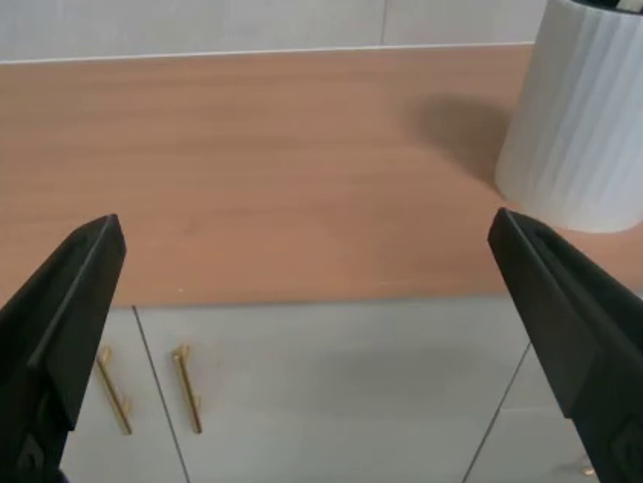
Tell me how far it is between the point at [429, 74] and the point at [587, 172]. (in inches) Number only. 15.7
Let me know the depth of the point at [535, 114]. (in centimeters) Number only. 46.4
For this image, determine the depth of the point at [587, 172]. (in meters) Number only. 0.448
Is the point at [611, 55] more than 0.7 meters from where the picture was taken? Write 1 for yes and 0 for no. 0
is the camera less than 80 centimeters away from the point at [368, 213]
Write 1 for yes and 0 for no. 1
